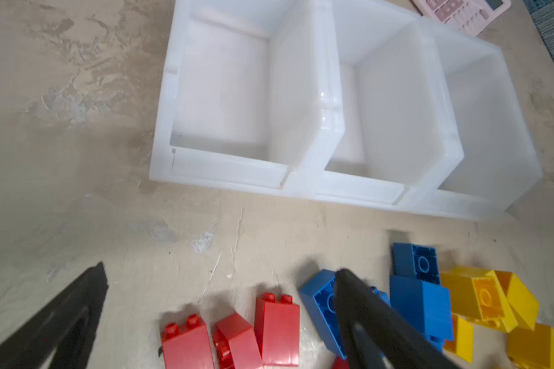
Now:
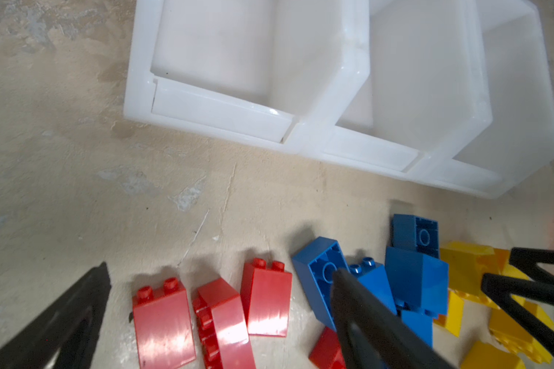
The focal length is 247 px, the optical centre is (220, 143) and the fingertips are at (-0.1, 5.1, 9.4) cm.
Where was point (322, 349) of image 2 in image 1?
out of view
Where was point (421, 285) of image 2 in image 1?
[423, 311]
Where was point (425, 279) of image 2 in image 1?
[427, 305]
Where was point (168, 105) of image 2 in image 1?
[184, 167]
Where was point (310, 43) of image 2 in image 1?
[296, 104]
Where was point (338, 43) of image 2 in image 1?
[316, 108]
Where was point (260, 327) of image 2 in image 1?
[273, 356]
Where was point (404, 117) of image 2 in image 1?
[390, 154]
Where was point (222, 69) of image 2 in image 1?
[227, 126]
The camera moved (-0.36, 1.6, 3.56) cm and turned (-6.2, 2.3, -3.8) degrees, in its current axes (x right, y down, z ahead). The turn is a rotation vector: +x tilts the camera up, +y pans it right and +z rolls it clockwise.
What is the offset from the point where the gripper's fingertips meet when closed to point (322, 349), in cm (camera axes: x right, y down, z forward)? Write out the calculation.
Match in image 1: out of view, so can't triangulate
Estimated depth ≈ 18.6 cm
Right of the camera ≈ 7.8 cm
Down from the camera ≈ 14.6 cm
Offset = (right, down, depth) − fingertips = (7.8, 14.6, 18.6) − (-0.1, 5.1, 9.4) = (7.9, 9.5, 9.2) cm
Would closing now pinch that exact spot? no
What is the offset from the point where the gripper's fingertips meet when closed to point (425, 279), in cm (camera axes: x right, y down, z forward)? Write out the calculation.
Match in image 1: (427, 305)
Lens distortion: small
Corrected for the turn = (427, 305) rotated by (6.2, -2.3, 3.8) degrees = (389, 277)
Disparity in x = 389 − 425 = -36 px
Pixels from centre = 389 − 220 = 169 px
Depth = (focal length × move right − pixels from centre × move ahead) ÷ disparity = (247 × (-0.36) − 169 × 3.56) ÷ (-36) = (-88.92 − 601.64) ÷ (-36) = -690.56 ÷ (-36) = 19.2 cm
Right of the camera ≈ 16.0 cm
Down from the camera ≈ 10.0 cm
Offset = (right, down, depth) − fingertips = (16.0, 10.0, 19.2) − (-0.1, 5.1, 9.4) = (16.1, 4.9, 9.8) cm
Would closing now pinch that exact spot? no
